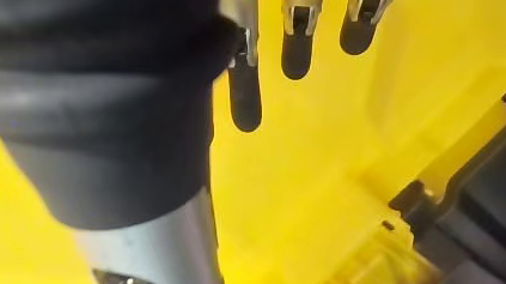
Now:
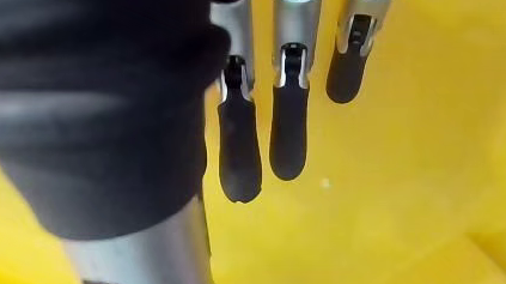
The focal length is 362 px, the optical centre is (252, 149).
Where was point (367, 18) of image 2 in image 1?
on the gripper
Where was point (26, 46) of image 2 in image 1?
on the gripper
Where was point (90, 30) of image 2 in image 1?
on the gripper
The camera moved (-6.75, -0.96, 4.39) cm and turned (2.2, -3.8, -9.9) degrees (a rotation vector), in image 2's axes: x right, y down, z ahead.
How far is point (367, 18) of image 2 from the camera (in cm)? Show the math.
Same point in image 1: it moves with the camera, so can't triangulate
Depth by eye ≈ 11.4 cm
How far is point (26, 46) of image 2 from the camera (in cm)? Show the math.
Same point in image 1: it moves with the camera, so can't triangulate
Depth by eye ≈ 4.8 cm
